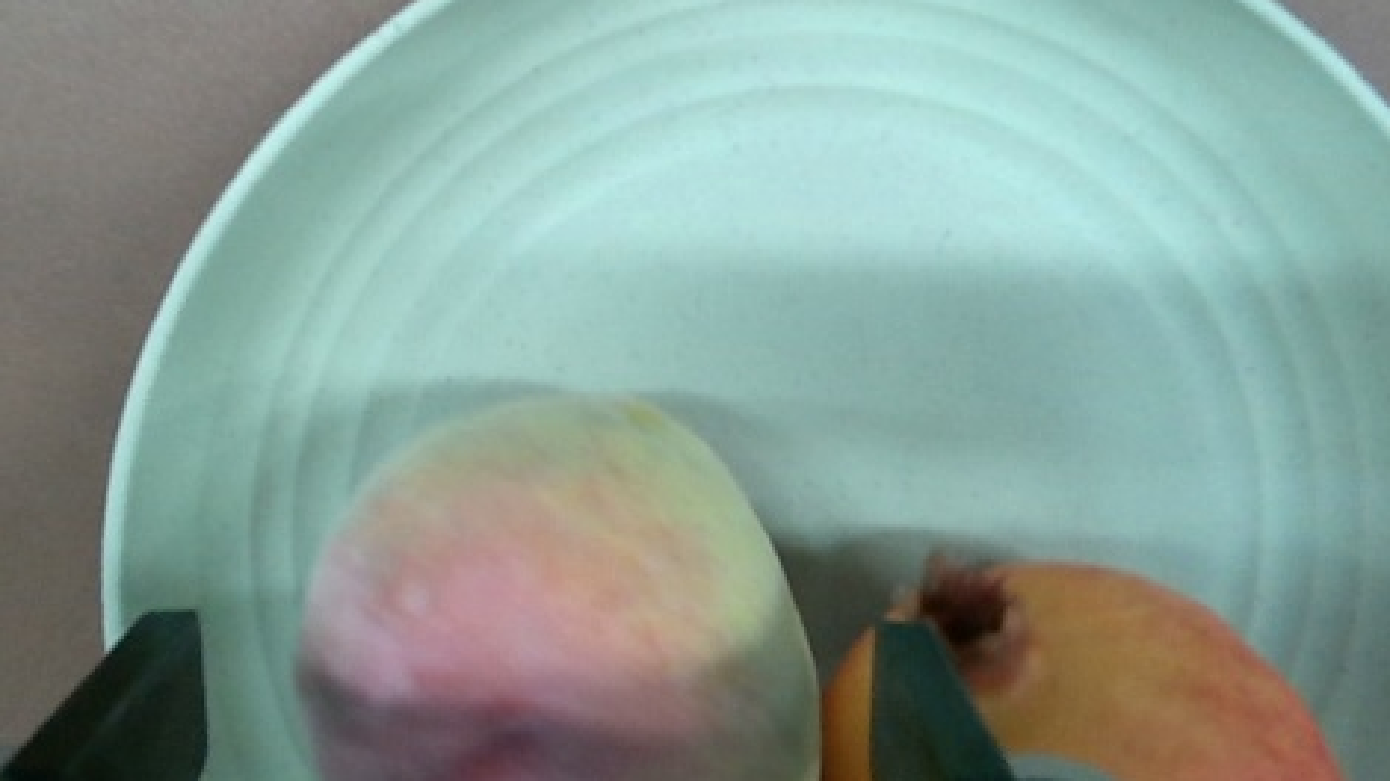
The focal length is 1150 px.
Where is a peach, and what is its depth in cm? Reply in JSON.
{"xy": [560, 681], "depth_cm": 13.6}
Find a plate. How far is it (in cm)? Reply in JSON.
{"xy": [974, 208], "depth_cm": 19.5}
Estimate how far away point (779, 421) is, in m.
0.199
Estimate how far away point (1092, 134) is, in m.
0.189
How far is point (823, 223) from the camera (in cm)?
19.5
